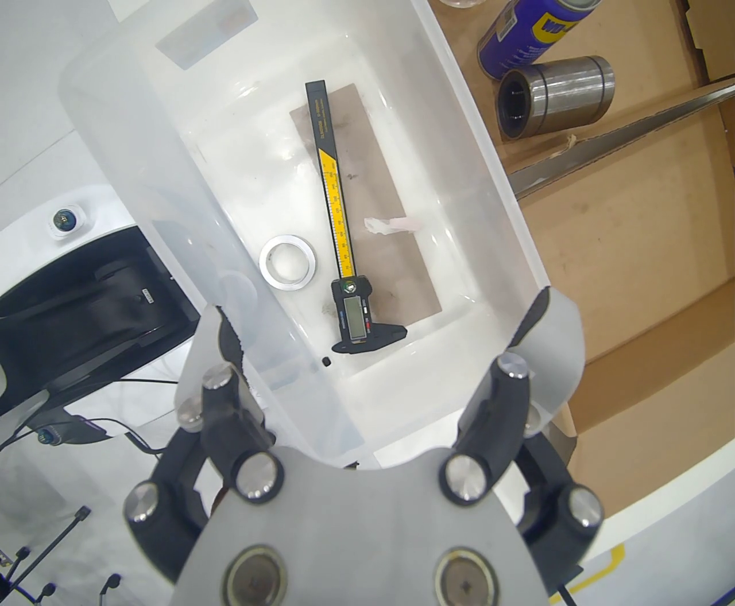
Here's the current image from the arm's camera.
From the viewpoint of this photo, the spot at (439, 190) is 10 inches away.
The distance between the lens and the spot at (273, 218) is 10 inches.
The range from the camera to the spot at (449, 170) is 8 inches.
